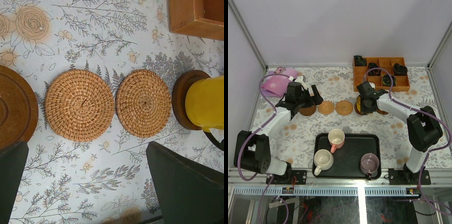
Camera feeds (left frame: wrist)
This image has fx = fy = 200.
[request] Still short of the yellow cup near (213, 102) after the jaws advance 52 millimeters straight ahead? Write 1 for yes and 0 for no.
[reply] 1
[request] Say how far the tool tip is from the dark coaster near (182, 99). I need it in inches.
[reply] roughly 10.0 inches
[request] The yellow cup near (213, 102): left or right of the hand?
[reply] right
